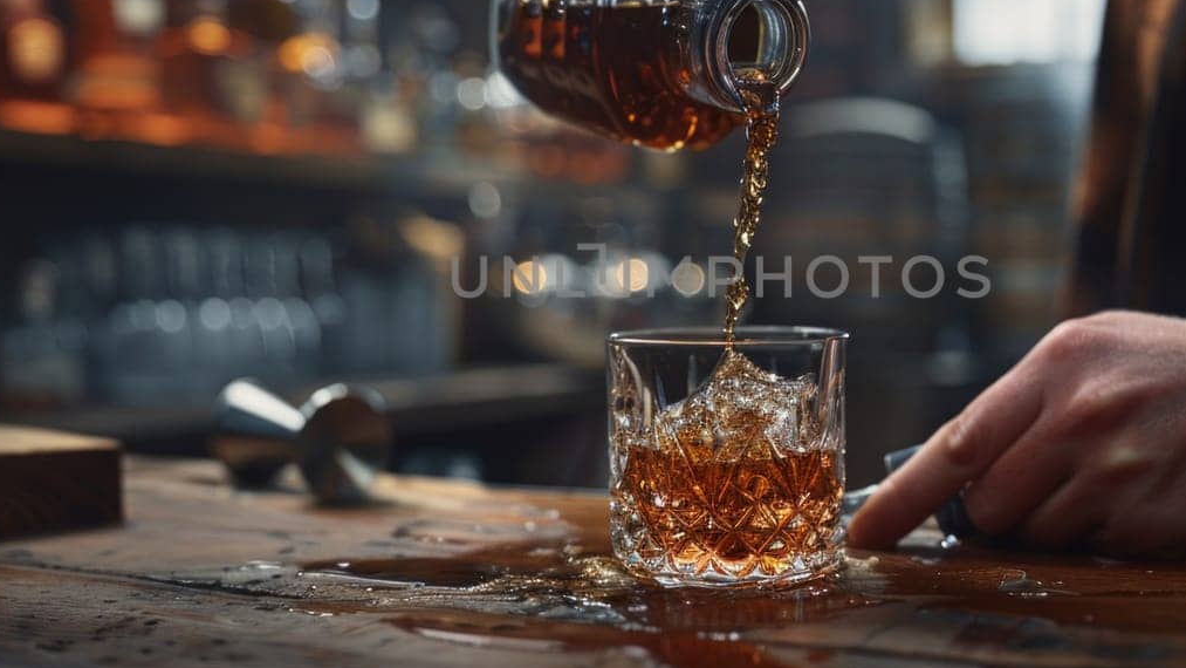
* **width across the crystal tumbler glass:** 3.6 in.
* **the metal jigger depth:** 41.0 in.
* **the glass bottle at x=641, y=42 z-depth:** 35.4 in.
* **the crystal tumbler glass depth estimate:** 31.9 in.
